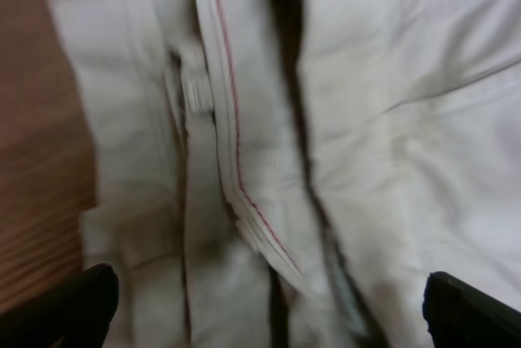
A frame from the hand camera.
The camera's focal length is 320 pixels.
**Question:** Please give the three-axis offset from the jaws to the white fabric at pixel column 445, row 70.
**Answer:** 10.2 cm right, then 4.1 cm up, then 12.6 cm forward

